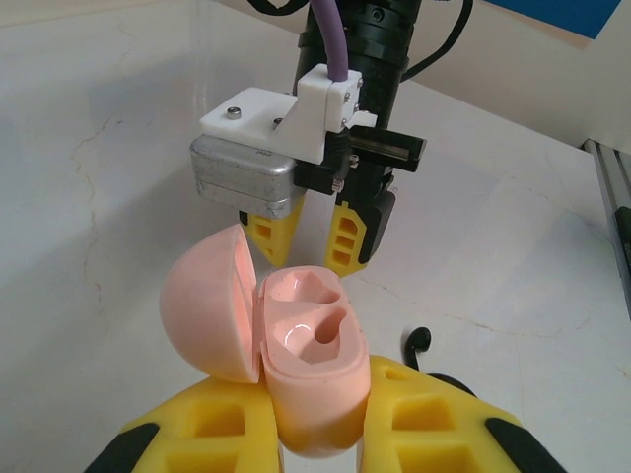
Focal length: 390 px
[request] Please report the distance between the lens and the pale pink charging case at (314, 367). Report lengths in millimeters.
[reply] 67 mm
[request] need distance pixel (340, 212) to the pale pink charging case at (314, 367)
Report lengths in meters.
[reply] 0.142 m
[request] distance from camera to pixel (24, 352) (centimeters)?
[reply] 19.7 cm
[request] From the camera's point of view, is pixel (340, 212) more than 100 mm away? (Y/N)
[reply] Y
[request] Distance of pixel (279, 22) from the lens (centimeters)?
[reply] 70.5 cm
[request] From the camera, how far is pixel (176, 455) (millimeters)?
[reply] 56 mm
